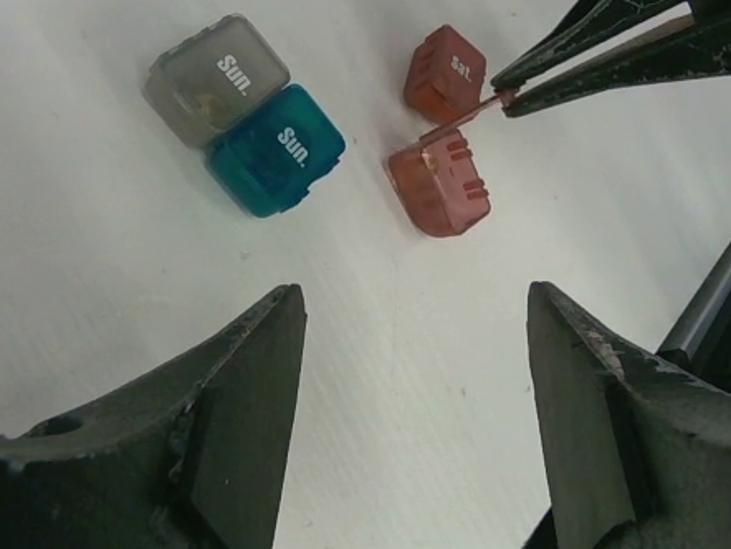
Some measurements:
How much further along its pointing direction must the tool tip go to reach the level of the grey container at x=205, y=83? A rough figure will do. 3 inches
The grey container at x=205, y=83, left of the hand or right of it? left
